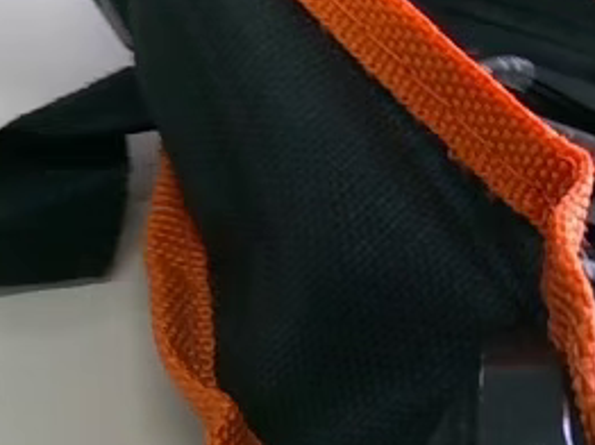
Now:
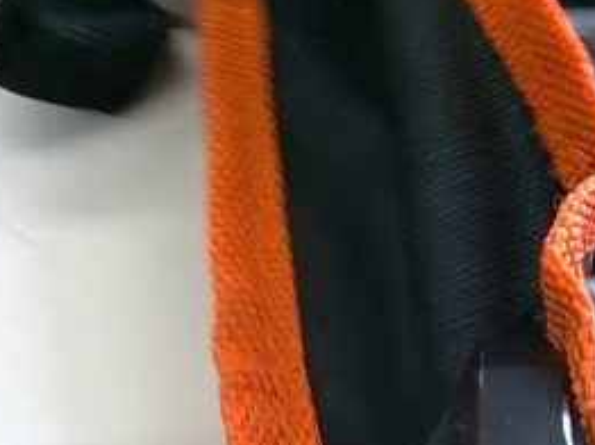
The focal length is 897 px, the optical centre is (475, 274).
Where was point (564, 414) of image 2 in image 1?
on the gripper
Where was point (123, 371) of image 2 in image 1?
out of view
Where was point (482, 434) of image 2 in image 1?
on the gripper
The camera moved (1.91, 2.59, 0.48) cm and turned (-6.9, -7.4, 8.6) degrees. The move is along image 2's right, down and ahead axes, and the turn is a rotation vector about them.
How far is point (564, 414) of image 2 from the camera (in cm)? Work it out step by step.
Match in image 1: it moves with the camera, so can't triangulate
Depth by eye ≈ 7.2 cm
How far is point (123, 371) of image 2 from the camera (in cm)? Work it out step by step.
Match in image 1: out of view, so can't triangulate
Depth by eye ≈ 9.9 cm
